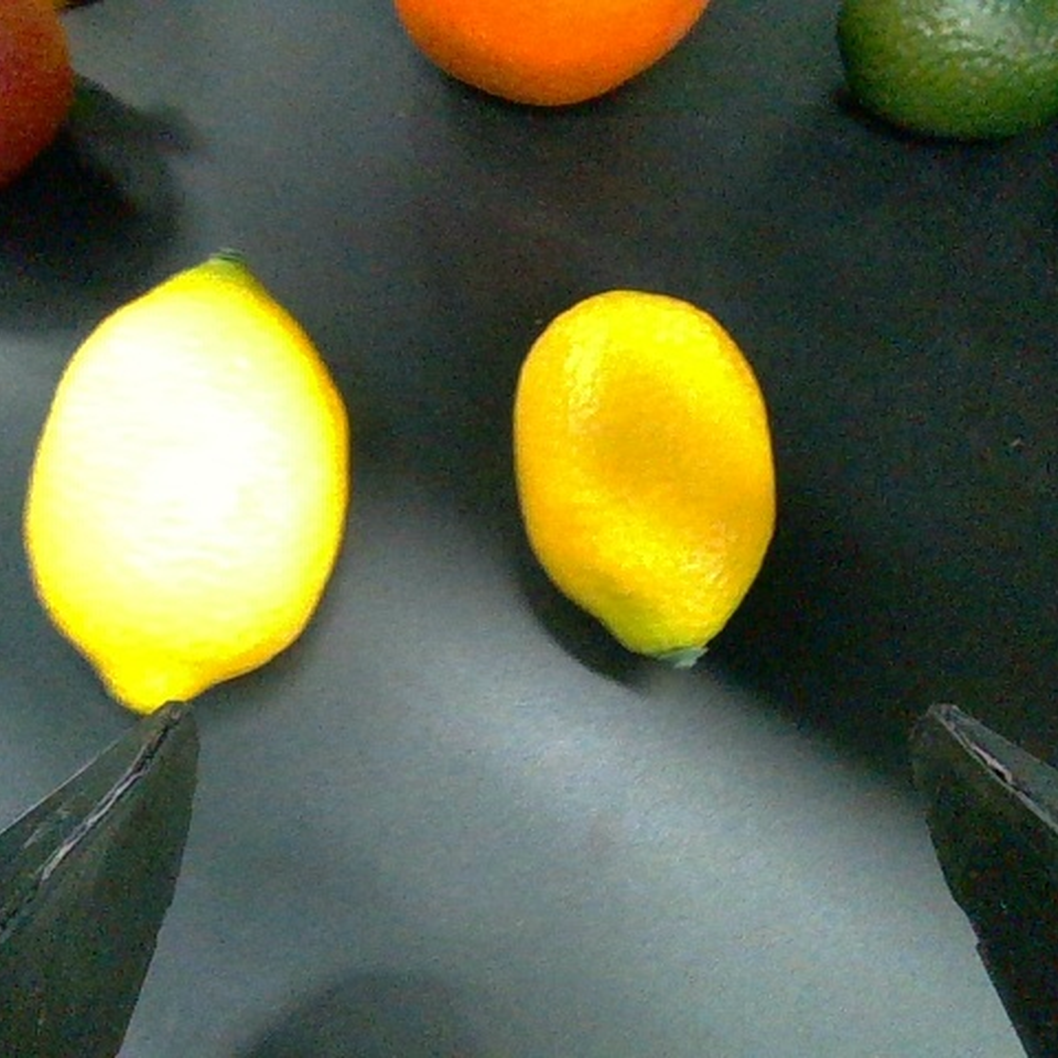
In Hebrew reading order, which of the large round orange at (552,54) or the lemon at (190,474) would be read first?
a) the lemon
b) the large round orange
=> b) the large round orange
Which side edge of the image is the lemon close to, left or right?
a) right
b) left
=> b) left
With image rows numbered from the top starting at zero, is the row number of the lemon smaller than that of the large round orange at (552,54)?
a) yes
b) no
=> b) no
